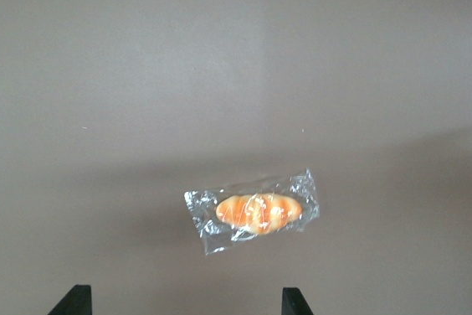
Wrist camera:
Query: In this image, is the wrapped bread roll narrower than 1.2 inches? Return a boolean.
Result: False
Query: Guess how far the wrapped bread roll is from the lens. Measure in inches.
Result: Close to 19.8 inches.
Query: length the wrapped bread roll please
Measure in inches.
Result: 5.4 inches.
